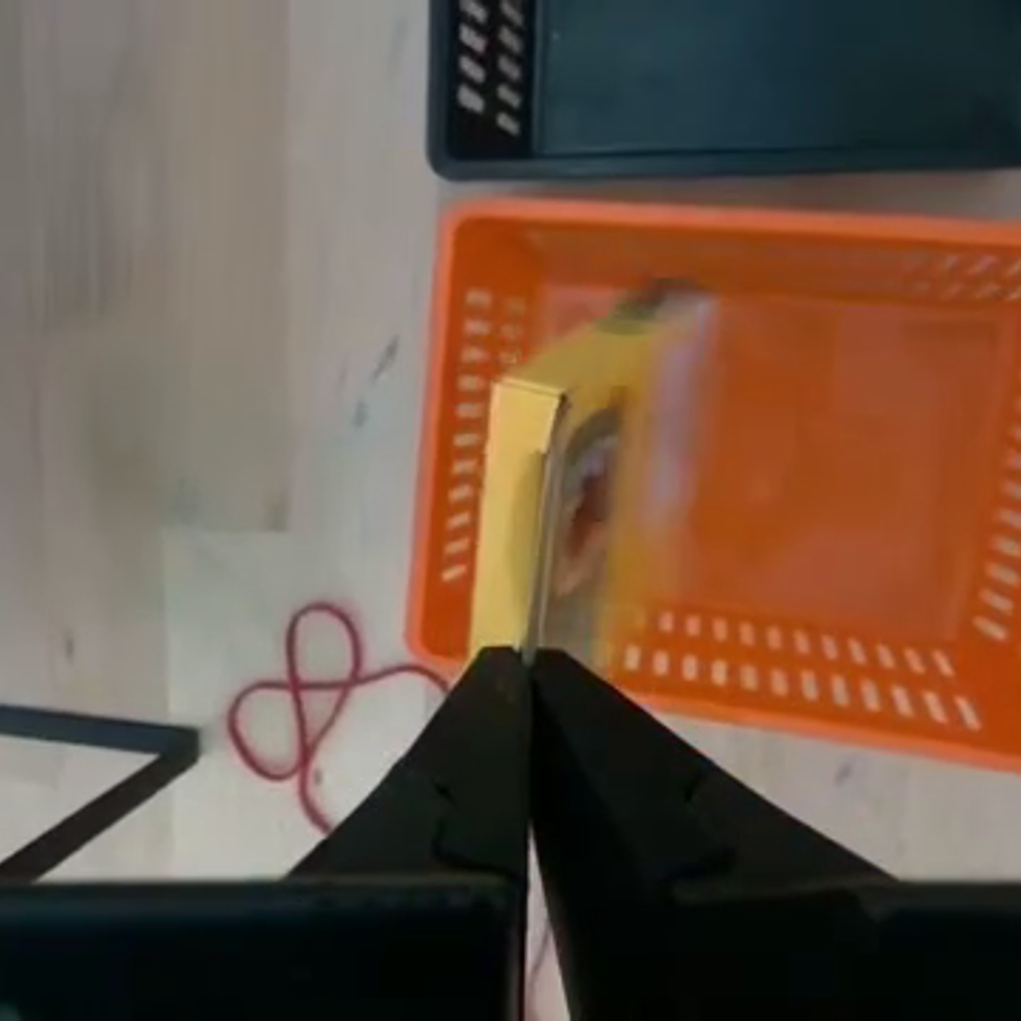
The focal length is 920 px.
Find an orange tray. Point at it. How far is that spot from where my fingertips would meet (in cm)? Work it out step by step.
Where the fingertips would meet: at (517, 681), depth ≈ 11.0 cm
Orange tray: at (940, 378), depth ≈ 23.5 cm
Forward = object depth − fingertip depth = 23.5 − 11.0 = 12.5 cm
Right of the fingertips ≈ 12.0 cm
Down from the fingertips ≈ -5.5 cm
Distance = √(forward² + right² + down²) = √(12.5² + 12.0² + (-5.5)²) = 18.2 cm
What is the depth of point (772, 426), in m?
0.248
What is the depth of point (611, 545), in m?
0.141
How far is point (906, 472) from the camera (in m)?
0.241
